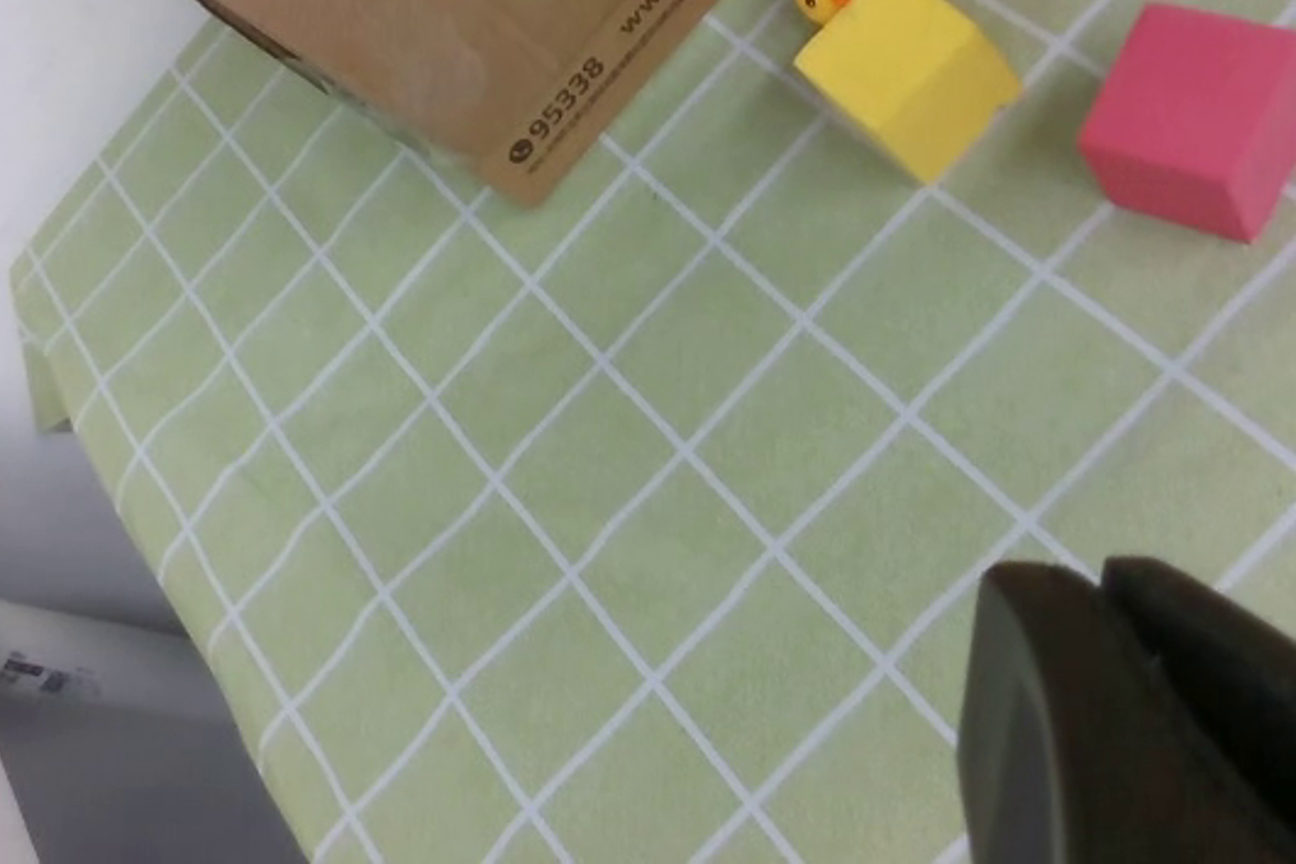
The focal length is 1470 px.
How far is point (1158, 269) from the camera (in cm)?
36.3
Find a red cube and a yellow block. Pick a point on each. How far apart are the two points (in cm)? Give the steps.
Red cube: pixel (1189, 130), depth ≈ 33.3 cm
Yellow block: pixel (918, 81), depth ≈ 37.7 cm
Offset in the image plane ≈ 5.1 cm
Depth offset = 37.7 - 33.3 = 4.4 cm
Total distance = √(offset in the image plane² + depth offset²) = √(5.1² + 4.4²) = 6.7 cm
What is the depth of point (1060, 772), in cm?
8.3
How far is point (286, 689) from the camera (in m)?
0.467
